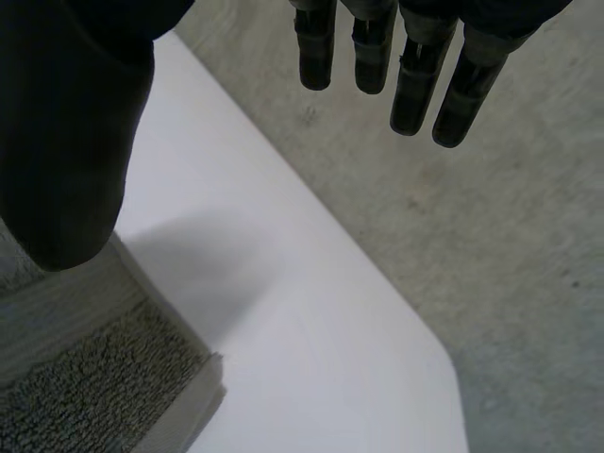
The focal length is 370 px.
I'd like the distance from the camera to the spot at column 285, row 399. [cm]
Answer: 25.9 cm
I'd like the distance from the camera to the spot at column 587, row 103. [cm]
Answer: 45.9 cm
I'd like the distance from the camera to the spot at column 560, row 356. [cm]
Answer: 55.3 cm
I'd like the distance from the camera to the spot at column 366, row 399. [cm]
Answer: 33.3 cm
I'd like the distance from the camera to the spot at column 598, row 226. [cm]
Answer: 49.2 cm
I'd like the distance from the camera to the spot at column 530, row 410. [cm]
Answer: 58.9 cm
